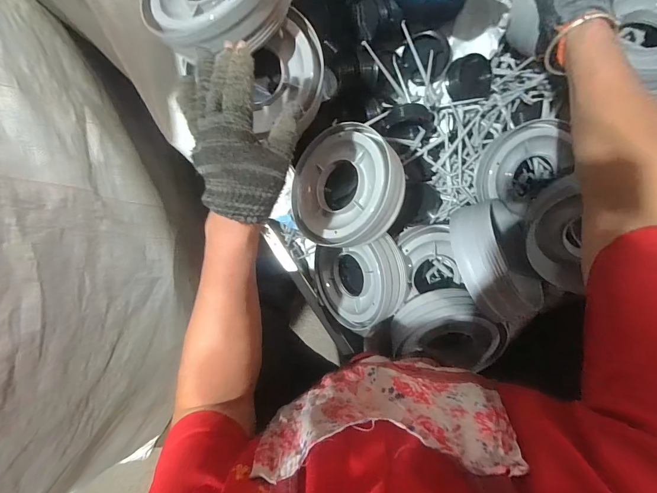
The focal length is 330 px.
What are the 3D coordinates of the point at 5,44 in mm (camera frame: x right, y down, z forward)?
(-365, -227, 374)

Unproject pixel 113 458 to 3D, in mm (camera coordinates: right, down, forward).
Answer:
(-476, 469, 734)

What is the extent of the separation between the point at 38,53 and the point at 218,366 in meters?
0.442

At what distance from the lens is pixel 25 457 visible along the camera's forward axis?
1.347 ft

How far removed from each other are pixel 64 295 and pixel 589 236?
57.1cm

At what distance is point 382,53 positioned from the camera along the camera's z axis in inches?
19.69

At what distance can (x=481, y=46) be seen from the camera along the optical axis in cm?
51.7

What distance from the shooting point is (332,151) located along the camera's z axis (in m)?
0.454

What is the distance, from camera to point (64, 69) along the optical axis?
444mm

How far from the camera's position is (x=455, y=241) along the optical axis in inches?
16.15

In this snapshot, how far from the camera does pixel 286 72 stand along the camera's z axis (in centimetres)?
39.6

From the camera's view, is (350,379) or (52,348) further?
(52,348)

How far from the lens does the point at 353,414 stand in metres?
0.282

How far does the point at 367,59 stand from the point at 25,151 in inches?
17.56

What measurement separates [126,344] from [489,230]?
552 mm

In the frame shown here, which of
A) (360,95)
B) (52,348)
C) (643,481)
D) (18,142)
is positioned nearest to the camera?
(643,481)

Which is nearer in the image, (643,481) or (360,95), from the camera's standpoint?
(643,481)

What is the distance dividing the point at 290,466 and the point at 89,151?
460mm

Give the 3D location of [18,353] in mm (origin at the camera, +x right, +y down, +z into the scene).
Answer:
(-339, 117, 362)

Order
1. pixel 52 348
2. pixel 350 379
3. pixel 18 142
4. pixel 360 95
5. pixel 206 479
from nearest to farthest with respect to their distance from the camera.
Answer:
pixel 206 479 < pixel 350 379 < pixel 18 142 < pixel 52 348 < pixel 360 95

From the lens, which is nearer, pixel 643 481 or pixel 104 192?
pixel 643 481

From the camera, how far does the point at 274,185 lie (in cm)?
29.7

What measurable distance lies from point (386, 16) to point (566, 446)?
20.20 inches
